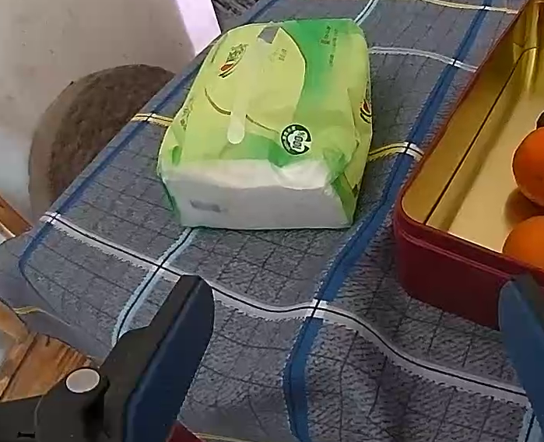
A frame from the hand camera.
Measured from the camera, point (443, 149) is 216 millimeters away.
Measured from the camera, point (415, 177) is 195 millimeters away.
Measured from the camera, point (108, 341) is 243 millimeters away.
Measured from the camera, point (107, 409) is 77 millimeters away.
Measured from the camera, point (307, 222) is 245 millimeters away.
Measured from the camera, point (335, 61) is 261 millimeters away.
Seen from the camera, point (181, 352) lies at a depth of 98 millimeters.
